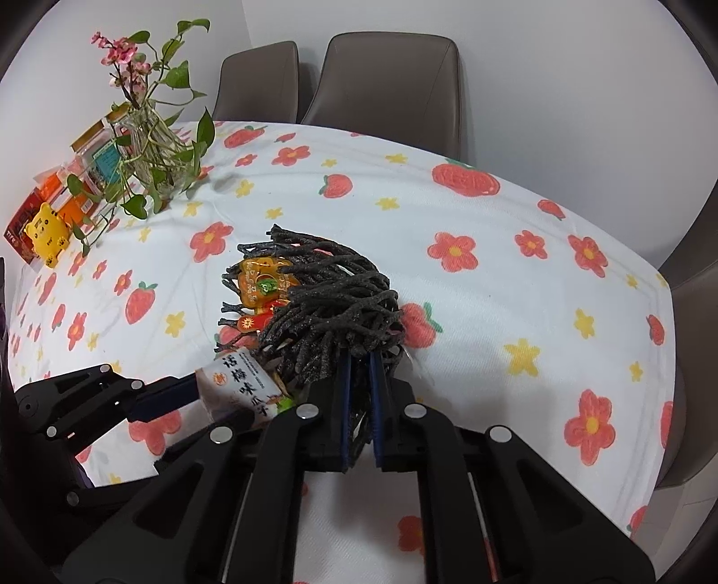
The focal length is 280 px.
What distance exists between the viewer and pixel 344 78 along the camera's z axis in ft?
2.04

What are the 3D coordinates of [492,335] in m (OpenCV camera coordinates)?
(0.094, 0.033, 0.176)

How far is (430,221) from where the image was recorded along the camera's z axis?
24.0cm

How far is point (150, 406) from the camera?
103mm

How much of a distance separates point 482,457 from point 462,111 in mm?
844

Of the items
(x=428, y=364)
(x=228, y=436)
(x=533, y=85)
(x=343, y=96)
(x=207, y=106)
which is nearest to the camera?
(x=228, y=436)

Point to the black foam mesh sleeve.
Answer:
(332, 310)

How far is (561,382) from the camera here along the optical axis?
0.15 meters

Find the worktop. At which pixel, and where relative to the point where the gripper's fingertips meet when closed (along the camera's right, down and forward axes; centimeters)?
[516, 270], offset (13.0, -5.2, 7.4)

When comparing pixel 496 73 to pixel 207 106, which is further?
pixel 207 106

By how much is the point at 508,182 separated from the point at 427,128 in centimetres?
45.6

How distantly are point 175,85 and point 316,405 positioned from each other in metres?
0.37

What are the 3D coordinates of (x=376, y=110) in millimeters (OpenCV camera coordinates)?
(51, -488, 644)

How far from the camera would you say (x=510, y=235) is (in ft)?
0.74

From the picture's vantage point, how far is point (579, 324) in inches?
6.65

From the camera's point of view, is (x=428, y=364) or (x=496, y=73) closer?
(x=428, y=364)

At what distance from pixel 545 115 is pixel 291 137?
2.121ft

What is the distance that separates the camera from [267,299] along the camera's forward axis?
16.1 cm

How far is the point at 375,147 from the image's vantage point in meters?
0.32
